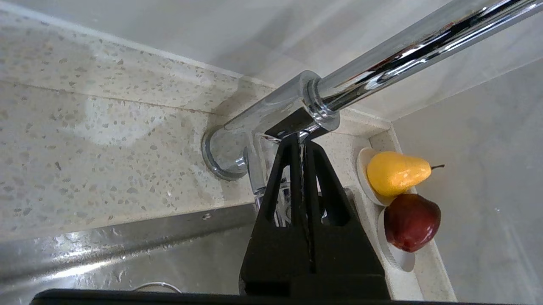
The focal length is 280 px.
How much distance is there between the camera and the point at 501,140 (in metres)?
0.448

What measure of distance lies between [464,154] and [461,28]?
1.343 ft

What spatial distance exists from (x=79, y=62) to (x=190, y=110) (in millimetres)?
97

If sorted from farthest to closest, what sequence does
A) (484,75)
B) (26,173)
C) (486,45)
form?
(484,75) > (486,45) > (26,173)

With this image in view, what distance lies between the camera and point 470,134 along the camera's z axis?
1.567ft

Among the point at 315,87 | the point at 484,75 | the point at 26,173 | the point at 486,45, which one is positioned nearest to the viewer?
the point at 26,173

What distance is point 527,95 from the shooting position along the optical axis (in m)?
0.429

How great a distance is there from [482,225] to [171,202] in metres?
0.503

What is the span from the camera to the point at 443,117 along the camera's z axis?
1.662ft

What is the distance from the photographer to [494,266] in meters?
0.445

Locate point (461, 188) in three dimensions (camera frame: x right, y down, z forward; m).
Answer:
(0.333, 0.056, 0.482)

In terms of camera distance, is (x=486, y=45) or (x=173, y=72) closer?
(x=173, y=72)

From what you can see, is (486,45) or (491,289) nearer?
(486,45)

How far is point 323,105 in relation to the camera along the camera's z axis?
19.6 cm

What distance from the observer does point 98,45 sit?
0.161 meters

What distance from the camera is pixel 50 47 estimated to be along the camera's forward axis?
0.149 meters

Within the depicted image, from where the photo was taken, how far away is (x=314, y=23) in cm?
21.8

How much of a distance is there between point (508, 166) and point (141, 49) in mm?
541

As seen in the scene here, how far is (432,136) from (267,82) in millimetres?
392

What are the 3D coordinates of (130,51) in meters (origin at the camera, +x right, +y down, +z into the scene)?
(-0.091, -0.068, 0.176)

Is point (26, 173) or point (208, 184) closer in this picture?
point (26, 173)

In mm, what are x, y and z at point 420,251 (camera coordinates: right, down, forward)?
(270, 174, 501)

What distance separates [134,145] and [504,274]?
1.840ft
